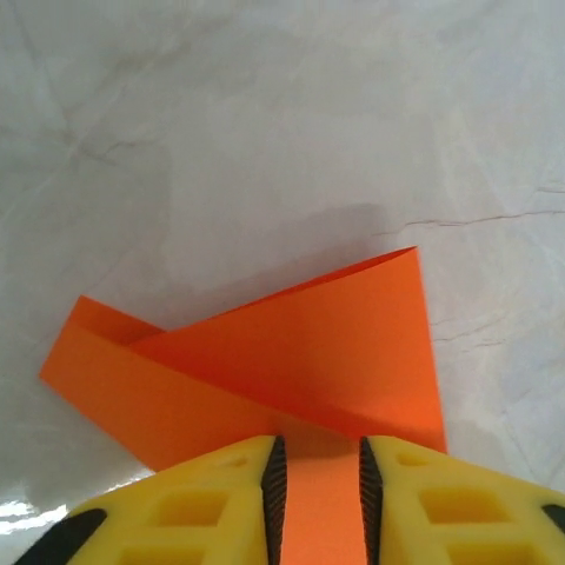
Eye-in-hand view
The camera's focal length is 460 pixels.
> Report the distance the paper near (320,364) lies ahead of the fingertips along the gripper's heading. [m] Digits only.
0.016
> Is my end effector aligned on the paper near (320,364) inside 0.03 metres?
yes
